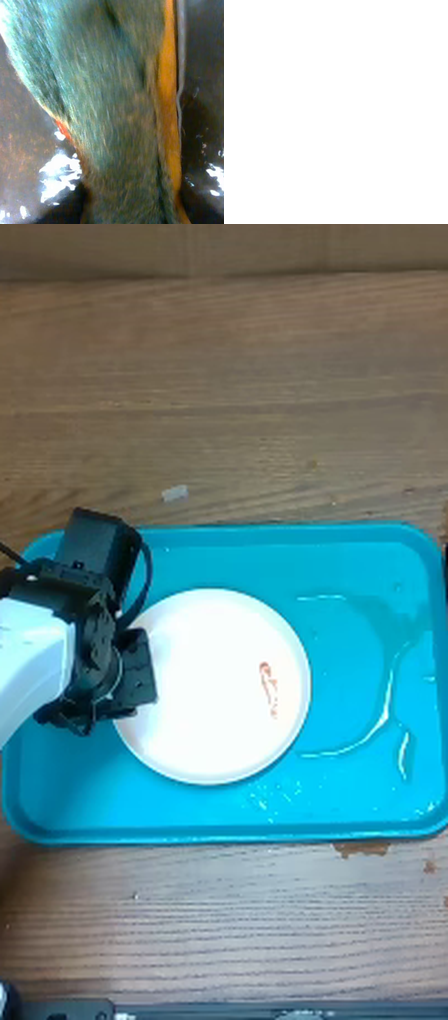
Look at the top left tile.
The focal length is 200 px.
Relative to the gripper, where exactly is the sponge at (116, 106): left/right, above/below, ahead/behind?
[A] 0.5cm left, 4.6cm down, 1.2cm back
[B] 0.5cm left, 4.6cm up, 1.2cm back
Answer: B
